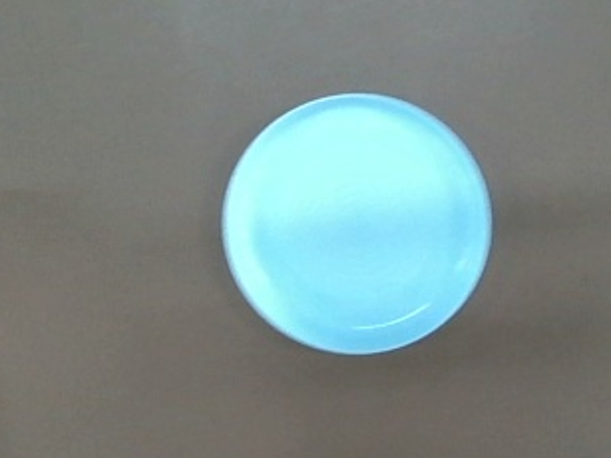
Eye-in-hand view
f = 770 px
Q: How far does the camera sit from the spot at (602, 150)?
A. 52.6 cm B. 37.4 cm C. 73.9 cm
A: A. 52.6 cm
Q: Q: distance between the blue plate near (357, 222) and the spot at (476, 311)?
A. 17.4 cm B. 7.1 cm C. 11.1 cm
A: C. 11.1 cm
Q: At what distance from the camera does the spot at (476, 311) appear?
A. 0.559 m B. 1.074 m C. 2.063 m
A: A. 0.559 m
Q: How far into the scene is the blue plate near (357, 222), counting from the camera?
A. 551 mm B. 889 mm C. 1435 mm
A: A. 551 mm
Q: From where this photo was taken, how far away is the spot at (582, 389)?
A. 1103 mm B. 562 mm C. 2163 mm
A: B. 562 mm
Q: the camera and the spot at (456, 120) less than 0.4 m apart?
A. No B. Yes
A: A. No
